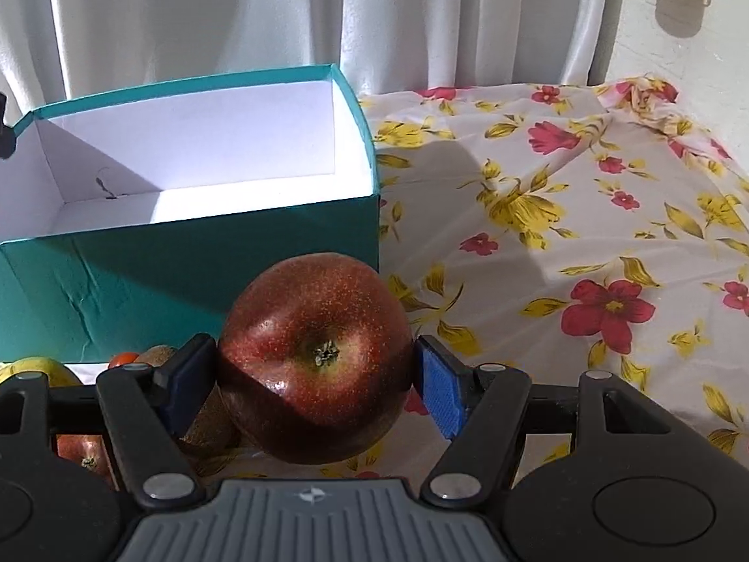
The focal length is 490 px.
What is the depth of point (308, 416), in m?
0.112
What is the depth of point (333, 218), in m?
0.234
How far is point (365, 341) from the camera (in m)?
0.117
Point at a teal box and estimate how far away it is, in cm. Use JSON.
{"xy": [133, 210], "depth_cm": 43.2}
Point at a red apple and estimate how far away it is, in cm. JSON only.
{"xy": [314, 366], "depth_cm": 11.4}
